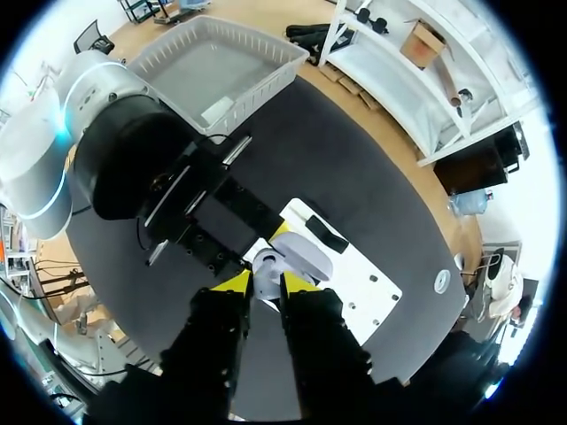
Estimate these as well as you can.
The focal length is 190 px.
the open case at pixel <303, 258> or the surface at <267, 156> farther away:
The surface at <267, 156>.
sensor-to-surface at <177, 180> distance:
12 cm.
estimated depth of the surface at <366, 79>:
103 cm.
